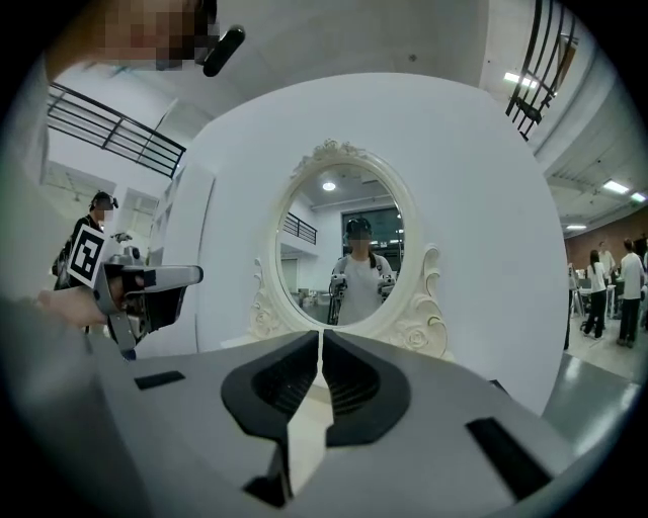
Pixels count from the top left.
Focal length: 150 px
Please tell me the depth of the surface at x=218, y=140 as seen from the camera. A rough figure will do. 116 cm
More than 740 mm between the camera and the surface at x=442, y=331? nope
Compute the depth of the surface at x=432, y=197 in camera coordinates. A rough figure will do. 37 cm
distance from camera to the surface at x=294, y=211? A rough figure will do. 60 cm
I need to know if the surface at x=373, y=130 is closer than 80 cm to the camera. yep
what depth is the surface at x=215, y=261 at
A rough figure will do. 78 cm
